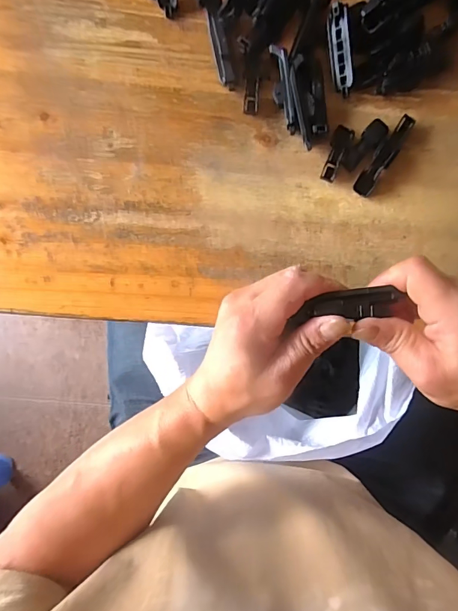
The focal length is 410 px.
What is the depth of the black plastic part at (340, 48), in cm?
36.8
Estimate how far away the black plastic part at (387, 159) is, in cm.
37.5
